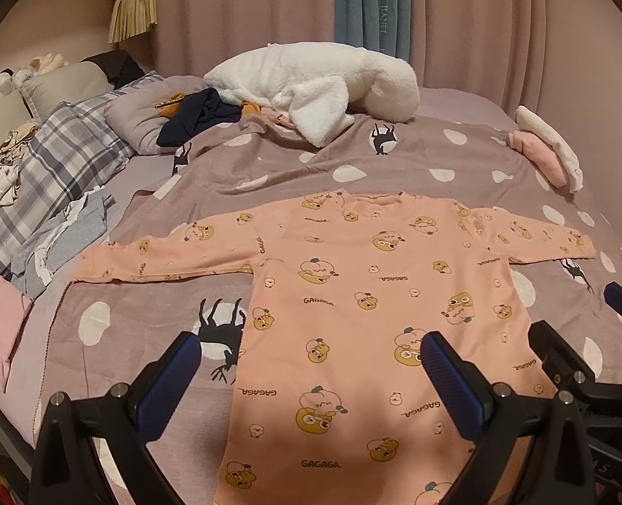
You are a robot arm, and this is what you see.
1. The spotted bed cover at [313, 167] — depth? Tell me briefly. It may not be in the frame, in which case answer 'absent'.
Depth: 49.3 centimetres.
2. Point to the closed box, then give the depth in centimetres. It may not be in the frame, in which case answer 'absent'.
absent
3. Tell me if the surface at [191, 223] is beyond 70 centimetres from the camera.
No.
